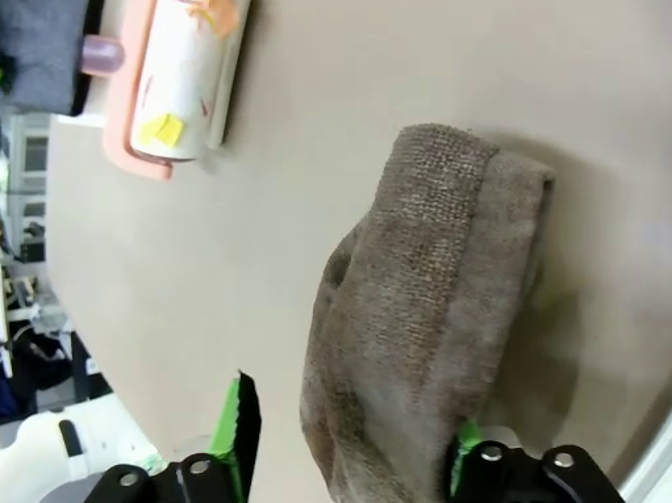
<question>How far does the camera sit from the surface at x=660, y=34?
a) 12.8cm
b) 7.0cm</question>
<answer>a)</answer>
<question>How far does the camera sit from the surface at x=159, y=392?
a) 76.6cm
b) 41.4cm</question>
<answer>b)</answer>
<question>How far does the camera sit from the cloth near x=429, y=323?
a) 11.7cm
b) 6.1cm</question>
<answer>a)</answer>
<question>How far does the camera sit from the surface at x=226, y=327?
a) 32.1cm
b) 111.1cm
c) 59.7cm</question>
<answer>a)</answer>
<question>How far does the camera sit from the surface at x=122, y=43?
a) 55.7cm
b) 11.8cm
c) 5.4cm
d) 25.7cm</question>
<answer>d)</answer>
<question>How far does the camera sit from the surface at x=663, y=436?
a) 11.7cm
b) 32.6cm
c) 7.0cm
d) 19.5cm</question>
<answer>a)</answer>
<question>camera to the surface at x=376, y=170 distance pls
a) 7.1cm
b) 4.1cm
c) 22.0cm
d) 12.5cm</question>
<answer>c)</answer>
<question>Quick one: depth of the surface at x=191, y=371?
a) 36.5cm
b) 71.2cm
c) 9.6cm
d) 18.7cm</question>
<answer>a)</answer>
